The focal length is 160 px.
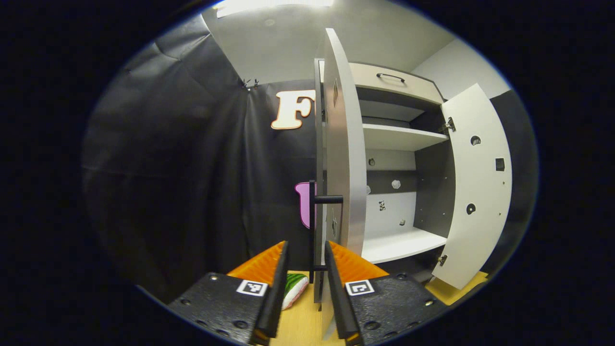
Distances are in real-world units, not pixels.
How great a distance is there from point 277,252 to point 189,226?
1.601ft

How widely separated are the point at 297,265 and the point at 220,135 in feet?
2.811

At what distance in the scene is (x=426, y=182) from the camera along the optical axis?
509 millimetres

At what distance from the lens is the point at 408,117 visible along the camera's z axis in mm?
525

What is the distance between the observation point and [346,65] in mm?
139

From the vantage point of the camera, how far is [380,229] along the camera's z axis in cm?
59.2

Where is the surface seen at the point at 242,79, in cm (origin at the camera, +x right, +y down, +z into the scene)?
(-44.8, -76.6, 80.7)

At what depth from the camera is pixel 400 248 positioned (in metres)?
0.406

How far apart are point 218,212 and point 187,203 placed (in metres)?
0.182

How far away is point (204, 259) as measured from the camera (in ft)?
1.357

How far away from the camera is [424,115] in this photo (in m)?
0.446

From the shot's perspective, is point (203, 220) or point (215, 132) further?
point (215, 132)

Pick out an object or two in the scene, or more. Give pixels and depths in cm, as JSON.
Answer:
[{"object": "dark handle", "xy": [389, 76], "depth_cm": 34.2}]

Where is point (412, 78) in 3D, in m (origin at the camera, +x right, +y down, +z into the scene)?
(0.374, -0.389, 0.336)

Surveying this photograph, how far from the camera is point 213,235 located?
0.505 m

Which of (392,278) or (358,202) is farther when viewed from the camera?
(358,202)

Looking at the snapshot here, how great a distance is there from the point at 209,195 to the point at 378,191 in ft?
2.266

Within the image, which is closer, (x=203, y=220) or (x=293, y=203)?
(x=203, y=220)
